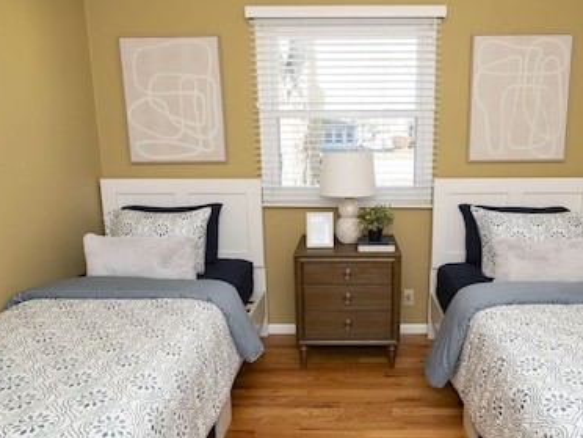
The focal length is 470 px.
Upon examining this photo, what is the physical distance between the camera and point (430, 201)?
2945mm

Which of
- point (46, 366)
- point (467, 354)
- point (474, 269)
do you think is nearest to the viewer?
point (46, 366)

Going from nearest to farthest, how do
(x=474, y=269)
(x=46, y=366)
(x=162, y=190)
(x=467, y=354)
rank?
1. (x=46, y=366)
2. (x=467, y=354)
3. (x=474, y=269)
4. (x=162, y=190)

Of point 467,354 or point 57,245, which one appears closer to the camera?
point 467,354

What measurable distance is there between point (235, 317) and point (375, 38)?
1.85m

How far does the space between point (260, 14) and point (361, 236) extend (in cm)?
148

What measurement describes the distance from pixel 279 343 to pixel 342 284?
0.74 meters

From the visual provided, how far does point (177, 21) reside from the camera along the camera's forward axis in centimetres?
296

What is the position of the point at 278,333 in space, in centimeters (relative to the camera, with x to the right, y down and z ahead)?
(-8, 80, 329)

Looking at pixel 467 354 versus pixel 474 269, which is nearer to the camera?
pixel 467 354

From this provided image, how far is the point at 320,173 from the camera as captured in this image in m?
2.95

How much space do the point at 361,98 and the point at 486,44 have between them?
32.6 inches

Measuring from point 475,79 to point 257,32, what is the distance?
1367 mm

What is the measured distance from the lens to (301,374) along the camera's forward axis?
2718 millimetres

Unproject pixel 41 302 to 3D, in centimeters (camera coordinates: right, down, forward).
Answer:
(-112, 38, 231)

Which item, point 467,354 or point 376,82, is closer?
point 467,354

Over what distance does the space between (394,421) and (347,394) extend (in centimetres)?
33

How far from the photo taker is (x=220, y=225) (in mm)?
3142

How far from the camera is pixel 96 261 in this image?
2.58 meters

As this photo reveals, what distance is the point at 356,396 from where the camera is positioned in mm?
2444

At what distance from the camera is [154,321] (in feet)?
6.58

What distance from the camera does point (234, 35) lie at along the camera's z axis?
292cm

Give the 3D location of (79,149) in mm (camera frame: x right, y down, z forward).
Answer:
(-1243, -412, 2993)
